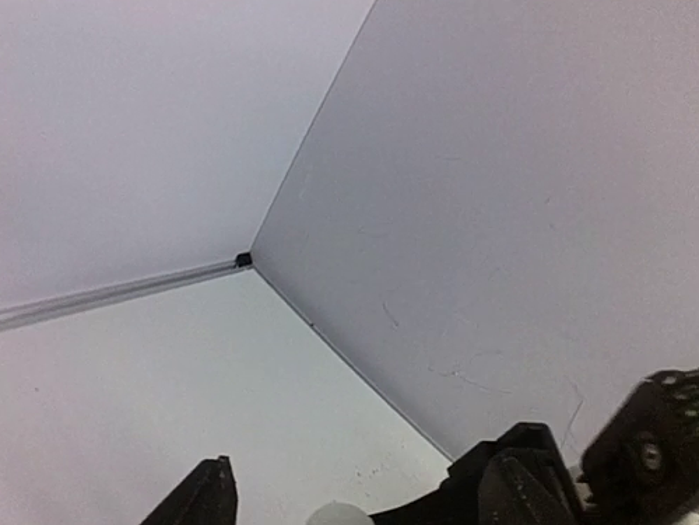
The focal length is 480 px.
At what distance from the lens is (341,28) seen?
700mm

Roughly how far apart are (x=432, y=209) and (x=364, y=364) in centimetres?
28.9

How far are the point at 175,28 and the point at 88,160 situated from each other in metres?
0.192

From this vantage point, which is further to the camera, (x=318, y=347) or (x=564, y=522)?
(x=318, y=347)

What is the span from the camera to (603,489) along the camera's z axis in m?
0.114

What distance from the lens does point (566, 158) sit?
584 millimetres

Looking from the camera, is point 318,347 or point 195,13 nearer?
point 195,13

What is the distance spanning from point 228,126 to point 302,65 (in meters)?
0.151

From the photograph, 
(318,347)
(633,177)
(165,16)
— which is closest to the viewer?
(165,16)

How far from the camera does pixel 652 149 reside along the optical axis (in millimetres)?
514

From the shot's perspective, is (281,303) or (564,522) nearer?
(564,522)

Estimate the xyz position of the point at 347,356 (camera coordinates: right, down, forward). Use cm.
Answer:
(-0.4, 16.5, 82.7)

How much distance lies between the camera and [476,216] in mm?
671

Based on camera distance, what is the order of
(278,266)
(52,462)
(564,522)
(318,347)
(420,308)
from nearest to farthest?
(564,522) → (52,462) → (420,308) → (318,347) → (278,266)

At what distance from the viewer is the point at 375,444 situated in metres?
0.680

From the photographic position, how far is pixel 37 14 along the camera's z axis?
14.03 inches

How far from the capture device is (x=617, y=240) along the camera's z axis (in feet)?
1.845

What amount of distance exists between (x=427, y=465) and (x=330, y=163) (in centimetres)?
51.8

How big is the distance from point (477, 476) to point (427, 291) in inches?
23.08

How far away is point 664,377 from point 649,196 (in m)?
0.538

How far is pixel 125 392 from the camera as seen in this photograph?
0.540 metres

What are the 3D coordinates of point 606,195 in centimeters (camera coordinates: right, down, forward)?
(33.9, -8.6, 56.2)

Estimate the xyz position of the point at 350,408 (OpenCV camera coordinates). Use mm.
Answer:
(0, 226, 719)
